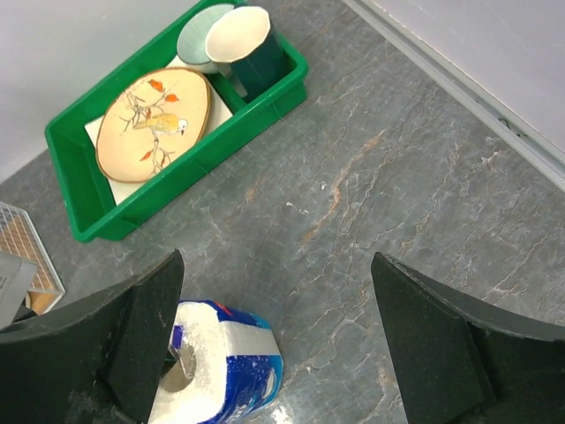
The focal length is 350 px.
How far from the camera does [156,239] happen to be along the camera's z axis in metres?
0.474

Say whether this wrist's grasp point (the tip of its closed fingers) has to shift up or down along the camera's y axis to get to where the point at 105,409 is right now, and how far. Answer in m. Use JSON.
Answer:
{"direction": "down", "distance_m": 0.028}

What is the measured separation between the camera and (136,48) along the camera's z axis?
59.9 centimetres

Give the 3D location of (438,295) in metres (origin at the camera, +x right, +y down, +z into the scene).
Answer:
(0.043, 0.023, 0.094)

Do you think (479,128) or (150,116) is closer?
(479,128)

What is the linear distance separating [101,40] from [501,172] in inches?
24.24

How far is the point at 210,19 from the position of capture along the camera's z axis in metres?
0.508

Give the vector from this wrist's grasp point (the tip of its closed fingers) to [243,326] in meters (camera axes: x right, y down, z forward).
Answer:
(-0.031, 0.078, 0.150)

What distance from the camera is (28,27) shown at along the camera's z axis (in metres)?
0.505

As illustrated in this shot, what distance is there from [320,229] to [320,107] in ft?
0.559

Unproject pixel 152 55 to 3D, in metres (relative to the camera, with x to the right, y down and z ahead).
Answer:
(-0.204, -0.250, 0.543)

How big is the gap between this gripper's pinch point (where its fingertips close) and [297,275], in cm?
24.9

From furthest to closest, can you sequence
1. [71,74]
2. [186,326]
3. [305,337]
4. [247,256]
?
[71,74] > [247,256] > [305,337] > [186,326]

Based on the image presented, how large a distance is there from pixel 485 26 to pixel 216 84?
352 mm

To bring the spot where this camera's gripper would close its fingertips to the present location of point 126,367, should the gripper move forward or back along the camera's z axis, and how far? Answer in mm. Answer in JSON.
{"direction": "back", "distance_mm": 53}

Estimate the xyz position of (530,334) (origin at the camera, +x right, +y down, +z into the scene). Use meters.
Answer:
(0.046, 0.022, 0.063)

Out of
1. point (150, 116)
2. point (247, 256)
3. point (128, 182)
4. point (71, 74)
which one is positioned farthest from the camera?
point (71, 74)

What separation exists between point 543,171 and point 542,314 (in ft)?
0.465

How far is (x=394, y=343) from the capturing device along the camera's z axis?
4.77 inches

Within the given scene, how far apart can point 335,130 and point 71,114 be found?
1.388 feet

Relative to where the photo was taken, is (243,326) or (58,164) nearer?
(243,326)

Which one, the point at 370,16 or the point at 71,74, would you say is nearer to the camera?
the point at 370,16

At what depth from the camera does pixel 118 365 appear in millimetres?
91

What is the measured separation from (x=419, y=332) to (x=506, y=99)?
0.383m

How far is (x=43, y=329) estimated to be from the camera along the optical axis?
0.233 ft

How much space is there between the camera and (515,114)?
0.369m

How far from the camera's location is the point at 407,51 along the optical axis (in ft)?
1.465
